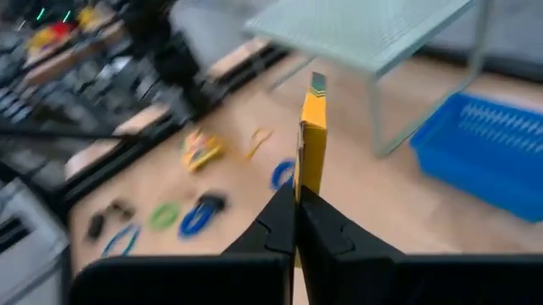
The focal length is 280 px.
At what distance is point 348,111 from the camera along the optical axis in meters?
0.496

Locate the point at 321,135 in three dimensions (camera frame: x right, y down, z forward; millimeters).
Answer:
(18, -6, 97)

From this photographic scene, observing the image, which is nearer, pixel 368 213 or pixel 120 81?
pixel 368 213

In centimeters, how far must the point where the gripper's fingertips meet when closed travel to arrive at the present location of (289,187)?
0.9

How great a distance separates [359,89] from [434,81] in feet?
0.415

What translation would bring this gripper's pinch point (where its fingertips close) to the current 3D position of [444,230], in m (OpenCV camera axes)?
(0.189, 0.073, 0.205)

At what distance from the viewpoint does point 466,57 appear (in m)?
0.461

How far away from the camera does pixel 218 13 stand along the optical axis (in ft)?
11.996

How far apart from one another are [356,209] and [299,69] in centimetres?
38.4

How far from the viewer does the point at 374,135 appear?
0.383m

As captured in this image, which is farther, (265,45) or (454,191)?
(265,45)

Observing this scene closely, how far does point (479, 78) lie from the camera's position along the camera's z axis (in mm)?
448

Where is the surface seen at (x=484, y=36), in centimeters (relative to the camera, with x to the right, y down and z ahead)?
(31.6, -17.0, 40.2)

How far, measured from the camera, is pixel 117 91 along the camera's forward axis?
260.2 centimetres

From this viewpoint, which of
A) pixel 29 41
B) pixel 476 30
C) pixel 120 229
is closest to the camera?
pixel 476 30

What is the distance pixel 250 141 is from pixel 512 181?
38.7 centimetres

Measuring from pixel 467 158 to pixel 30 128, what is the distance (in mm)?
695

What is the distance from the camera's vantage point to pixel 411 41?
0.316m

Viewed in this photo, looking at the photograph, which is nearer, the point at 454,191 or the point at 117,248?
the point at 454,191

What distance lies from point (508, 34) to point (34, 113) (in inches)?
117.61

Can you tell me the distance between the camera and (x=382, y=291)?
42mm

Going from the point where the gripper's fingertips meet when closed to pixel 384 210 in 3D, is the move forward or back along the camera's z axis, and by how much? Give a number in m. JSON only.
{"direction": "forward", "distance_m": 0.244}

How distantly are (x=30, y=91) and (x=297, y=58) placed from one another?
169.7 cm

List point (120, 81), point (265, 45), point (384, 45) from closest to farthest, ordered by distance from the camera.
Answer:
point (384, 45)
point (265, 45)
point (120, 81)

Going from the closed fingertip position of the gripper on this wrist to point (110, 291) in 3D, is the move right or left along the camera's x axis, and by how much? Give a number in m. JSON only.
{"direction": "left", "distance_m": 0.031}

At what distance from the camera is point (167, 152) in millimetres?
589

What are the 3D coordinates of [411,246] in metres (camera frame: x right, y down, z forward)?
(0.162, 0.109, 0.315)
